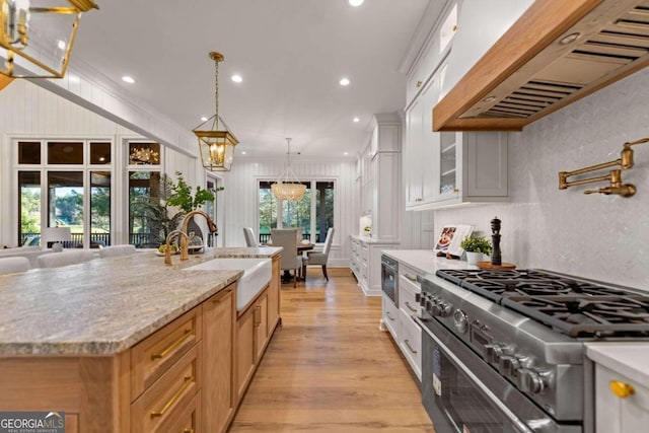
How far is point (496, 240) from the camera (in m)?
1.845
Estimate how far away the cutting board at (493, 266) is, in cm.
182.2
